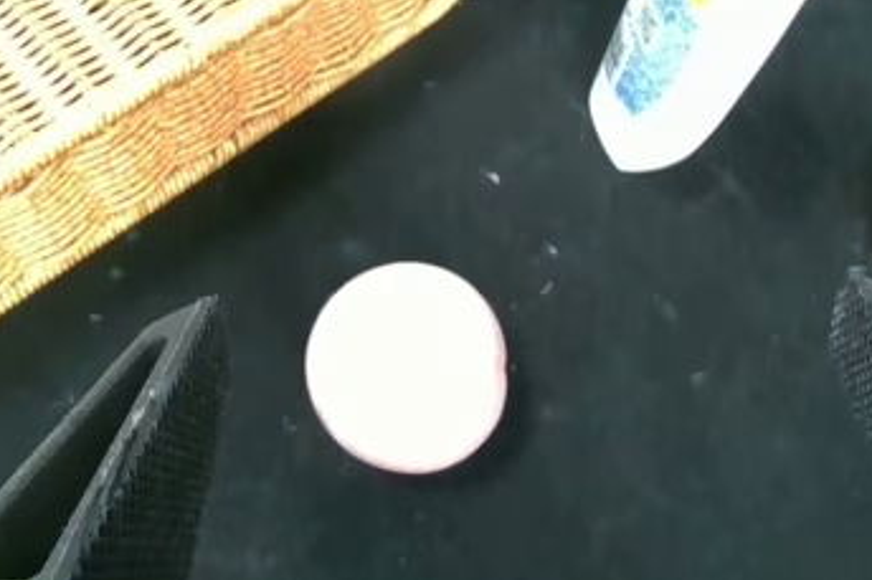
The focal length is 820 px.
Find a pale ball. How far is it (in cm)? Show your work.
Position in the image: (404, 368)
Opposite edges: (406, 262), (406, 474)
Size in the image = 474 - 262 = 212 px
Real size ≈ 6.8 cm
Distance = focal length · real size / size in the image = 820 · 6.8 / 212 = 26.3 cm
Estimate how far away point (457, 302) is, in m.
0.263
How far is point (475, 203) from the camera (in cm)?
31.9
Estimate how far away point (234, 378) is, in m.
0.289
